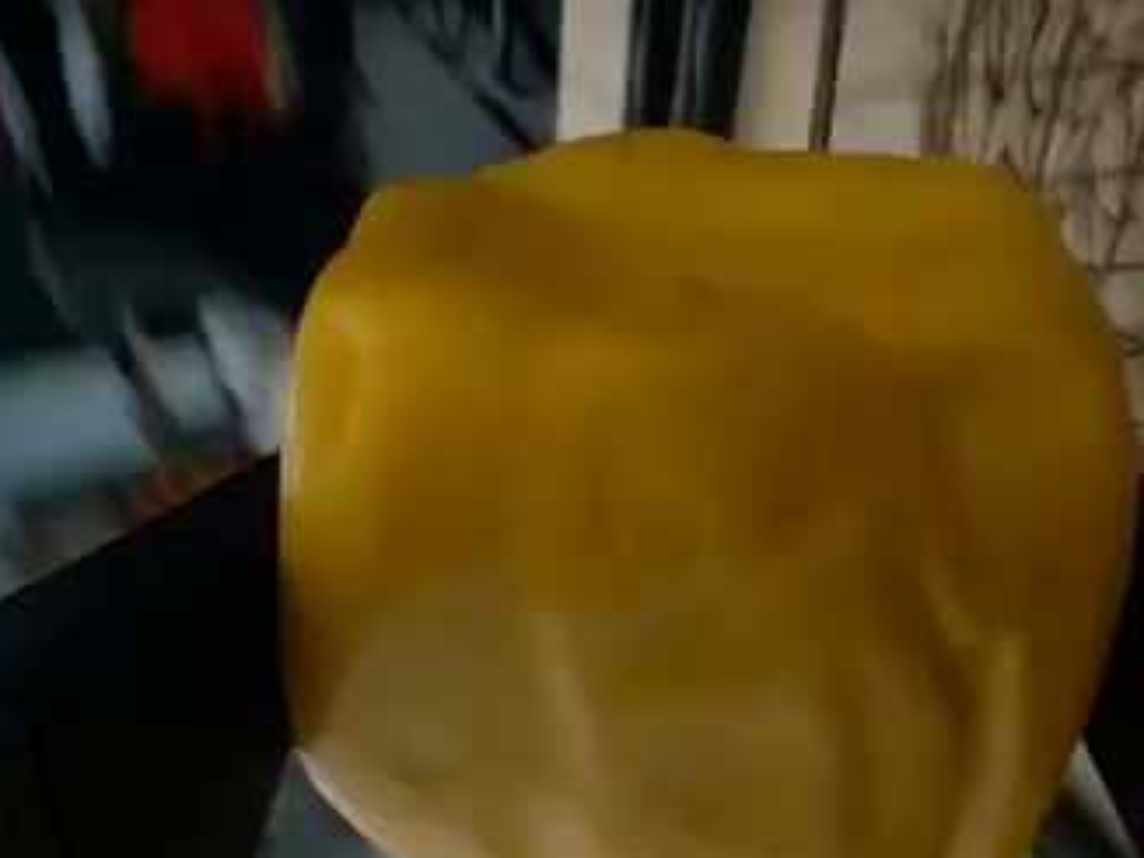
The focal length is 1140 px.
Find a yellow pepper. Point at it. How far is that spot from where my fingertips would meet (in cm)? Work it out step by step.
Where the fingertips would meet: at (696, 499), depth ~ 11.0 cm
Yellow pepper: at (711, 481), depth ~ 7.6 cm
Ahead = object depth - fingertip depth = 7.6 - 11.0 = -3.4 cm
Right of the fingertips ~ -0.2 cm
Down from the fingertips ~ -0.7 cm
Distance = sqrt(ahead**2 + right**2 + down**2) = sqrt((-3.4)**2 + (-0.2)**2 + (-0.7)**2) = 3.5 cm
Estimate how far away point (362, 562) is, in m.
0.081
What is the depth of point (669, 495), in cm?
7.6
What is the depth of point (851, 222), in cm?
9.4
